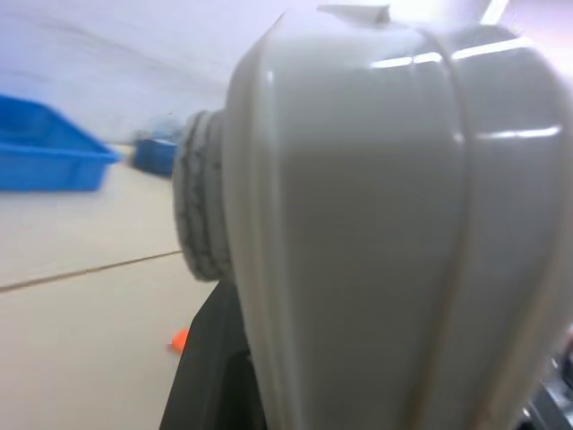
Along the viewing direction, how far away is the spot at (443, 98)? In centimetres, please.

about 4.9 centimetres

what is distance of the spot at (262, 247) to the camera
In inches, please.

about 2.0 inches

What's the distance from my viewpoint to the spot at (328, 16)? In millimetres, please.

about 64 millimetres

